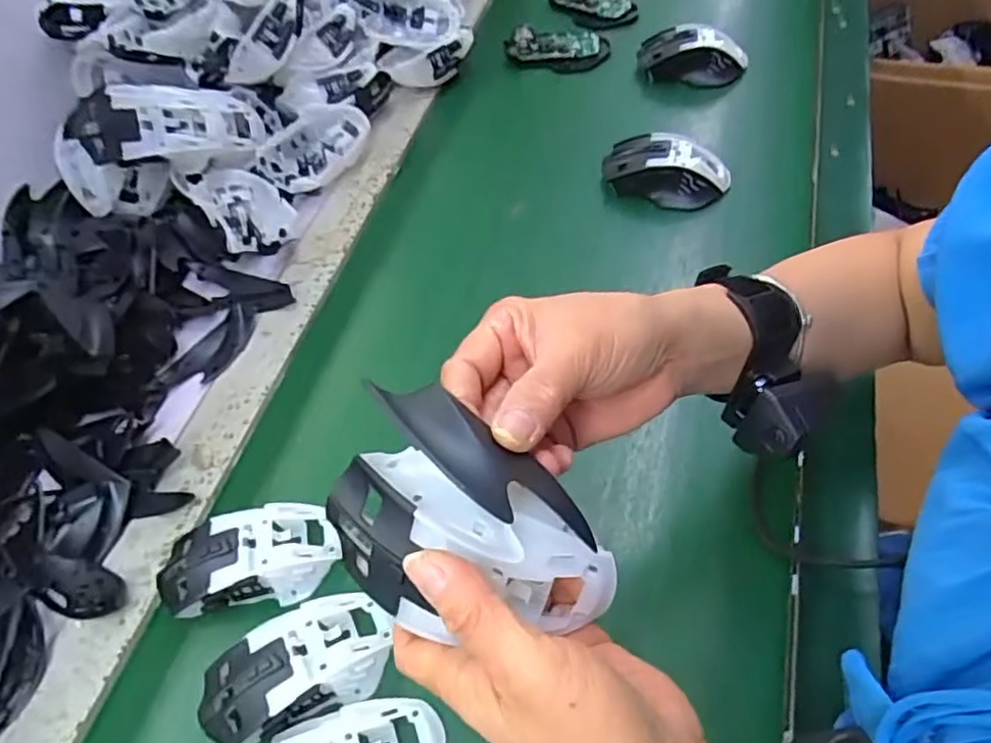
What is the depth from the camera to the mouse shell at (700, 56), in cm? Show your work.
Edge pixels: (637, 52), (749, 63)
Real size across the view: about 11.9 cm
Size in the image = sqrt((749 - 637)^2 + (63 - 52)^2) = 113 px
Focal length: about 650 px
Distance from the camera = focal length * real size / size in the image = 650 * 11.9 / 113 = 68.5 cm
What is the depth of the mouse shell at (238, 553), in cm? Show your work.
Edge pixels: (158, 572), (341, 549)
Real size across the view: about 11.9 cm
Size in the image = sqrt((341 - 158)^2 + (572 - 549)^2) = 184 px
Distance from the camera = focal length * real size / size in the image = 650 * 11.9 / 184 = 42.0 cm
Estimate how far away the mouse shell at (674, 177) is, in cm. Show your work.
Edge pixels: (605, 155), (730, 189)
Real size across the view: about 11.8 cm
Size in the image = sqrt((730 - 605)^2 + (189 - 155)^2) = 130 px
Distance from the camera = focal length * real size / size in the image = 650 * 11.8 / 130 = 59.0 cm
